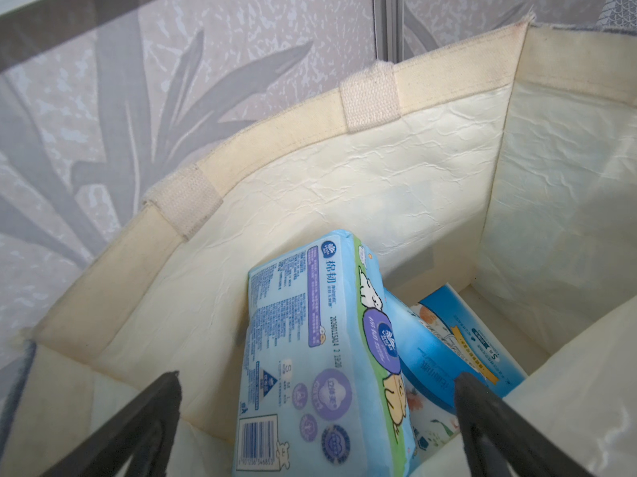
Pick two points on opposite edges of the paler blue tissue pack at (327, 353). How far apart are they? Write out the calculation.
Physical size ≈ 9.9 cm
Edges: (244, 353), (397, 353)
Size in pixels = 397 - 244 = 153 px
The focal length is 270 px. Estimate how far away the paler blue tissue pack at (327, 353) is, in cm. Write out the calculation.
Distance from the camera = focal length · physical size / size in pixels = 270 · 9.9 / 153 = 17.5 cm
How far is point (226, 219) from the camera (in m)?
0.18
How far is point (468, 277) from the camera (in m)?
0.34
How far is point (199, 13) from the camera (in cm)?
26.1
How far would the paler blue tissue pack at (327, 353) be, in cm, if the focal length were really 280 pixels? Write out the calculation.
Distance from the camera = focal length · physical size / size in pixels = 280 · 9.9 / 153 = 18.1 cm
